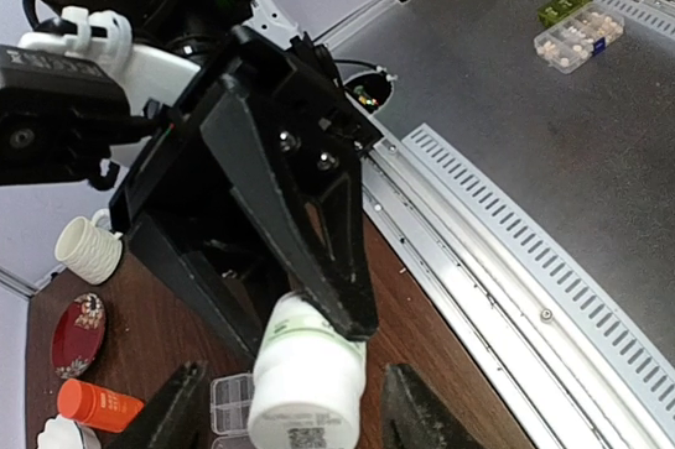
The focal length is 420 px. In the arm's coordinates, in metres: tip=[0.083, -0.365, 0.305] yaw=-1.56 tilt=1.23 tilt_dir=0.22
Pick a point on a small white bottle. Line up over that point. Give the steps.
Small white bottle: at (309, 372)
Where the gripper would land: (295, 384)
Offset right in the picture ≈ 0.007 m
Offset up in the picture ≈ 0.001 m
Picture right, in the arm's axes = (cos(yaw), sin(yaw)) = (cos(-1.56), sin(-1.56)) = (0.011, -1.000)
Picture up, in the arm's axes = (-sin(yaw), cos(yaw)) = (1.000, 0.011)
Move = offset right × picture right + offset up × picture up = 0.007 × (0.011, -1.000) + 0.001 × (1.000, 0.011) = (0.001, -0.007) m
New position = tip + move = (0.083, -0.365) + (0.001, -0.007) = (0.084, -0.372) m
Distance to move = √(0.001² + (-0.007)²) = 0.007 m
Lined up before the move (within 0.02 m)? 0.007 < 0.02, so yes
